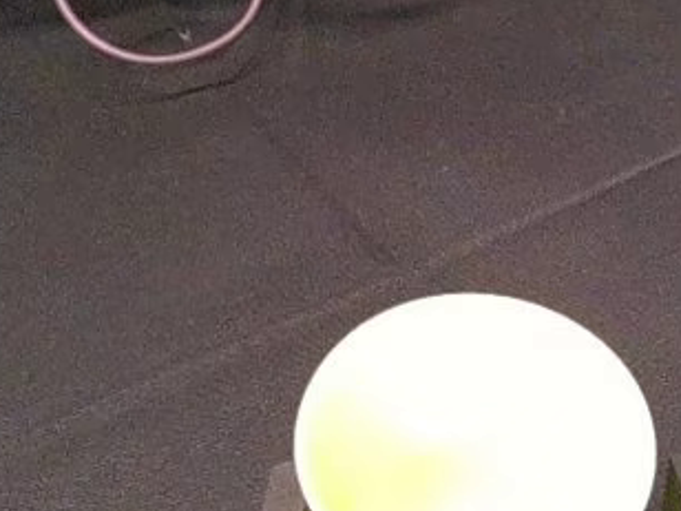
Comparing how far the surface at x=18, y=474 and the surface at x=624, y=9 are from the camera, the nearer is the surface at x=18, y=474.
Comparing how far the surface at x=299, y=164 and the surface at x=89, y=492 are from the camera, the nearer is the surface at x=89, y=492.
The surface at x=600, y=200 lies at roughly 315 mm from the camera.
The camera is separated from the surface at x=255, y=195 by 328 mm.
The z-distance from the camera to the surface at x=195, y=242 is 313 mm.
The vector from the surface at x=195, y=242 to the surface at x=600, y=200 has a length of 147 mm.
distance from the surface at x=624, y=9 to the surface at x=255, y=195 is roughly 212 mm
